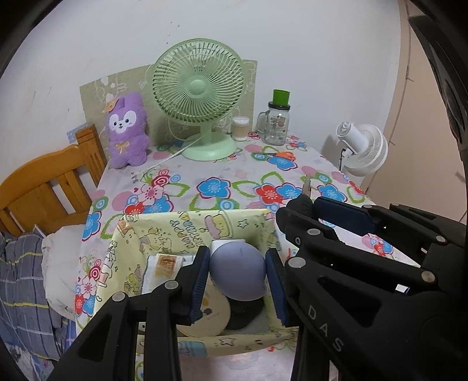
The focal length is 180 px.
**Distance of the green fan at (199, 97) from the lens (inches)?**
12.8

**Depth-wise, the yellow cartoon-print box or the purple plush: which comes first?**
yellow cartoon-print box

**please estimate depth for the cotton-swab tub
[inches]**
22.1

